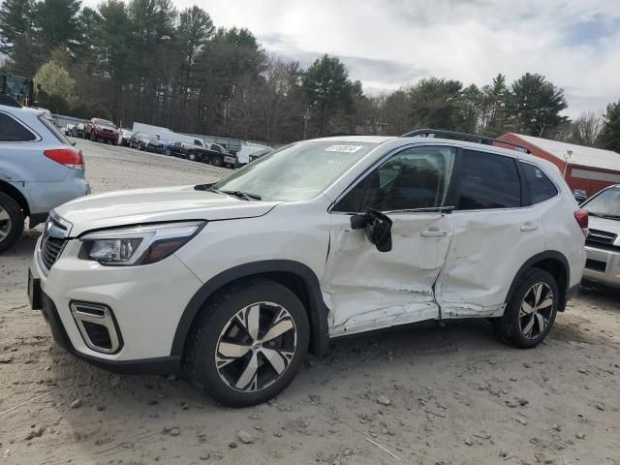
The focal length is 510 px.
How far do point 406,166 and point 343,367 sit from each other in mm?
1582

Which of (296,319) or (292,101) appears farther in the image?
(292,101)

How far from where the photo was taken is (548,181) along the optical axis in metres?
4.77

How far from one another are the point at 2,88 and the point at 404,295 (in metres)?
29.6

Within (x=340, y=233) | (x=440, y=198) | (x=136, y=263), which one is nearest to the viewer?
(x=136, y=263)

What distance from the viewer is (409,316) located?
12.0 ft

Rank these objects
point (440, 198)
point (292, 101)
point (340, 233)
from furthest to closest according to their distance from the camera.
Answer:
point (292, 101)
point (440, 198)
point (340, 233)

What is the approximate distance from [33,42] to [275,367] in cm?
7816

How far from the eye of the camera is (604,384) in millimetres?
4164

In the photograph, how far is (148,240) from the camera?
2.68 m

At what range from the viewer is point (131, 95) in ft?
236

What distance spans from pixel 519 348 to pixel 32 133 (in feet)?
18.8

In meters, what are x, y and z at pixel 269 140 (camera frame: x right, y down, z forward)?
(-5.32, -12.11, 67.19)

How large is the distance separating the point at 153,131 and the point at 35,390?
177 ft

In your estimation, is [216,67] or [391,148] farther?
[216,67]

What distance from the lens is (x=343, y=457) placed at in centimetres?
273

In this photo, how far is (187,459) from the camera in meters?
2.59

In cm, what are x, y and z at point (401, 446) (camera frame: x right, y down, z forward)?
(53, 123, 291)

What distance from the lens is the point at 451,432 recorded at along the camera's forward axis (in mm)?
3115

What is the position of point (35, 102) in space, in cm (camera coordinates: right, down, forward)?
(-1525, -724, 2820)

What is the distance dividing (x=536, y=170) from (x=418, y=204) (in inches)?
65.9

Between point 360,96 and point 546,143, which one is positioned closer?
point 546,143

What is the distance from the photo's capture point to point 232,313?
2.85 m
